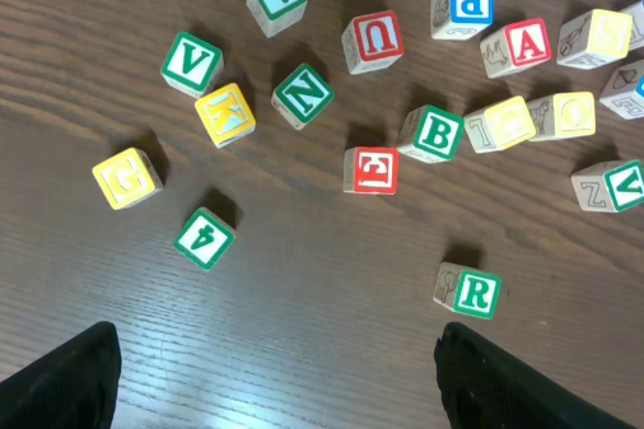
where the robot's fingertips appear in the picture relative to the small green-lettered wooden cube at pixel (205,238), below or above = below
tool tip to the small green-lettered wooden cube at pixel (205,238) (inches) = 7
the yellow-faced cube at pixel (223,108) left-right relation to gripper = left
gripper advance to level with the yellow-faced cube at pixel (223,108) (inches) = 8
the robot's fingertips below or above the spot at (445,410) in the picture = above
